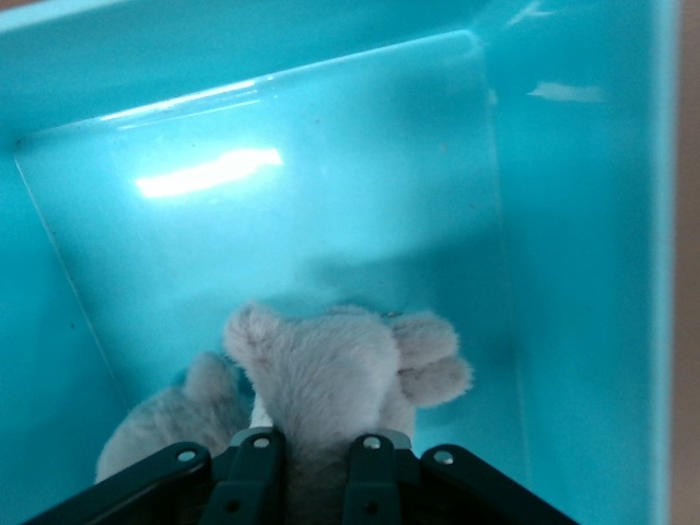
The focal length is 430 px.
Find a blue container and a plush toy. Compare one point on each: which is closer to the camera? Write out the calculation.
Blue container: at (461, 159), depth: about 19.7 cm
Plush toy: at (343, 374), depth: about 12.8 cm
Comparison: 12.8 < 19.7
Closer: plush toy
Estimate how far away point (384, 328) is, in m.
0.144
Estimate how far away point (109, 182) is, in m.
0.199
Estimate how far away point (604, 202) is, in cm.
12.6
